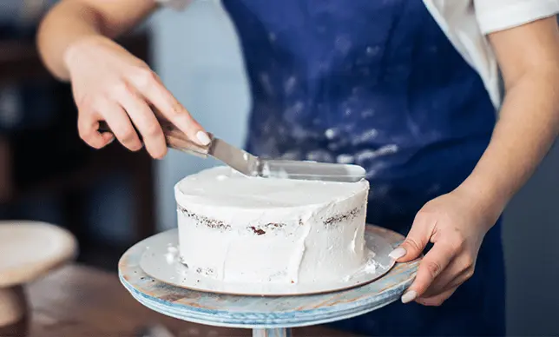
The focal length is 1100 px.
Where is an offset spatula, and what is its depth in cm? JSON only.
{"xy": [255, 161], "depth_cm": 104.7}
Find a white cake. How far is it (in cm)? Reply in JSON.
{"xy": [270, 227], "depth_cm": 95.1}
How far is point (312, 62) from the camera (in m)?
1.201
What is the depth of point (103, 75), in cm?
99.5
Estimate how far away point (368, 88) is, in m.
1.186
